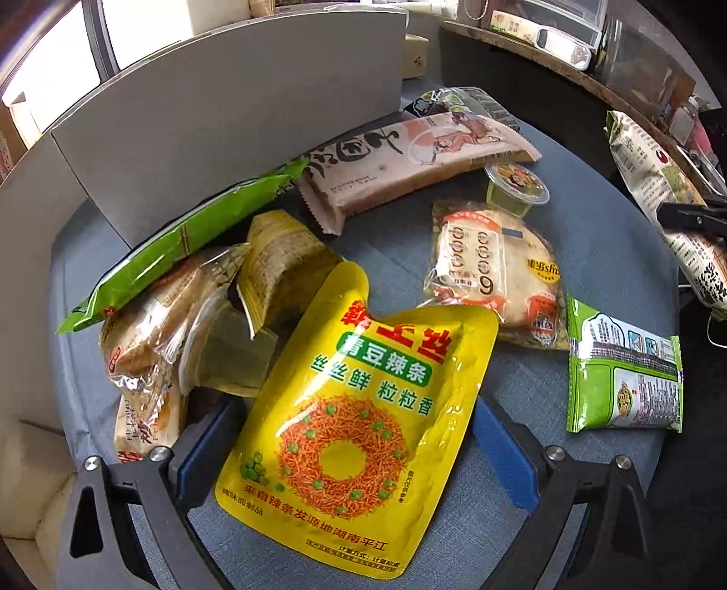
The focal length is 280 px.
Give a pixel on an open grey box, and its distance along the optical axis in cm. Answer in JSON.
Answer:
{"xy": [227, 136], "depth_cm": 13.5}

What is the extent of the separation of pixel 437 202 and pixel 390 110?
0.500ft

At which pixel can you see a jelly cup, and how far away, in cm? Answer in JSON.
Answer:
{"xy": [516, 186], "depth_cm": 14.5}

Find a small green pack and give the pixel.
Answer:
[623, 377]

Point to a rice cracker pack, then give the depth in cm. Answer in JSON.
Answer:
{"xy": [491, 272], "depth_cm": 13.0}

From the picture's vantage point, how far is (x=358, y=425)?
3.90 inches

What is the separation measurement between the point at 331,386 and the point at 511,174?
0.17 metres

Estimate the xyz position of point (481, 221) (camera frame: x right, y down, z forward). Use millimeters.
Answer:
(71, -54, 145)

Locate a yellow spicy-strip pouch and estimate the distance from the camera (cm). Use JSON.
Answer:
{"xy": [359, 431], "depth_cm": 9.8}

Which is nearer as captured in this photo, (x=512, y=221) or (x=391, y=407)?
(x=391, y=407)

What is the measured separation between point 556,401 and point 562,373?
0.02m

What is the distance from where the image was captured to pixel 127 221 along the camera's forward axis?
0.12 meters

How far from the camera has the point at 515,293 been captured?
0.408ft

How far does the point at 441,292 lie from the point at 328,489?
0.330 ft

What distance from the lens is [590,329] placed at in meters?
0.12

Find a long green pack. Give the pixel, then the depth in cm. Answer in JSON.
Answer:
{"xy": [182, 254], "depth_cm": 10.6}

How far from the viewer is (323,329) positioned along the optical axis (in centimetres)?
11.4

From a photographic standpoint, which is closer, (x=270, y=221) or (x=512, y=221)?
(x=270, y=221)

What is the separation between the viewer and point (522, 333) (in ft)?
0.40

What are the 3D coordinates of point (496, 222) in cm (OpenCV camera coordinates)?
(8.1, -5.5, 14.4)

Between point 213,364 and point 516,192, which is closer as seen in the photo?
point 213,364

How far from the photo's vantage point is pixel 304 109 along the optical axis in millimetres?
163

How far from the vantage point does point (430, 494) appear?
0.304 feet
